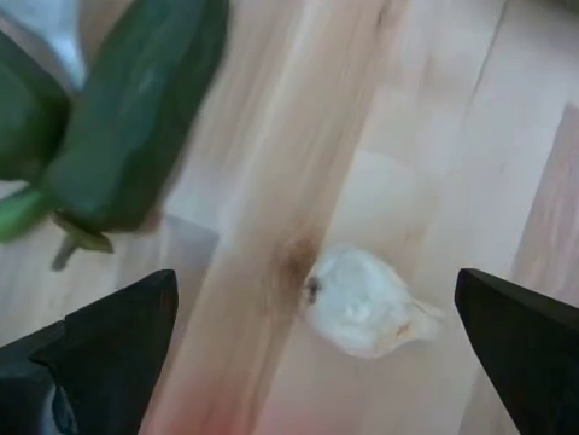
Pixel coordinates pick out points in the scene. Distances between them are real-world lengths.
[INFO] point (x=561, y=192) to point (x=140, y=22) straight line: 20.0 centimeters
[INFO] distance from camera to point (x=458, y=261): 18.1 centimeters
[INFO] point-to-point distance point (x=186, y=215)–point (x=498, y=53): 16.5 centimeters
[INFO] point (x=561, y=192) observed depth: 18.6 centimeters
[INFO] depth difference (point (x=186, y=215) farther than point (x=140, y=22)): 2.4 centimeters
